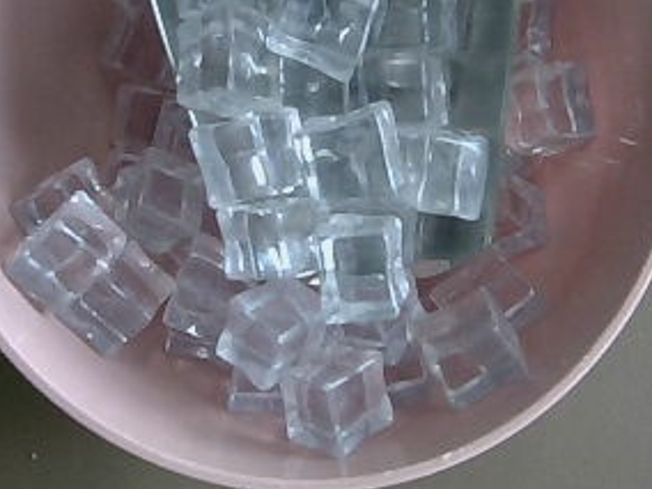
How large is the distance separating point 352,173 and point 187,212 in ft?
0.184

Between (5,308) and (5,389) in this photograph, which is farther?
(5,389)

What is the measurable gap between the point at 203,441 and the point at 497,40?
0.134 m

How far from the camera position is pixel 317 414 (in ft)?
0.947

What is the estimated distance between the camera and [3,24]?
29.7 cm

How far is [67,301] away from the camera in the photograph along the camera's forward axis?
298 millimetres

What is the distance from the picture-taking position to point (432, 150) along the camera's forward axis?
0.926 feet

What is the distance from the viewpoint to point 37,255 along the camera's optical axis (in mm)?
293

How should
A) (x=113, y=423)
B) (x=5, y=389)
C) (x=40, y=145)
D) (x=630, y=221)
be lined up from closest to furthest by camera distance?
(x=113, y=423) → (x=630, y=221) → (x=40, y=145) → (x=5, y=389)

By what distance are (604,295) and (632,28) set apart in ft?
0.247

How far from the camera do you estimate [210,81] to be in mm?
278

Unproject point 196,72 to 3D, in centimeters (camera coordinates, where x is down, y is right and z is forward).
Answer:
(-4.6, -3.4, 27.9)

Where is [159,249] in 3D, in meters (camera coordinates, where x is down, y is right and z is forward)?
(0.001, -0.049, 0.309)

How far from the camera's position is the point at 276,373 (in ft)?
0.955

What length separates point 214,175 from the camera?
28.3 centimetres

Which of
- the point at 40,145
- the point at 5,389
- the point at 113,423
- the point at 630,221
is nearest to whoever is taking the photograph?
the point at 113,423

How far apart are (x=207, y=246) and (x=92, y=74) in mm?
78

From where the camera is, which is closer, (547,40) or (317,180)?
(317,180)

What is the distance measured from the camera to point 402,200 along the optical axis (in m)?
0.281

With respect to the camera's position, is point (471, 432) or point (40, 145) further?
point (40, 145)

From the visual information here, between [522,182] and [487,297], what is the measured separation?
2.06 inches

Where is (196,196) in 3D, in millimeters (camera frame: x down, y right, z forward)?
(-14, -38, 307)

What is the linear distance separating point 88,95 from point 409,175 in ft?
0.393
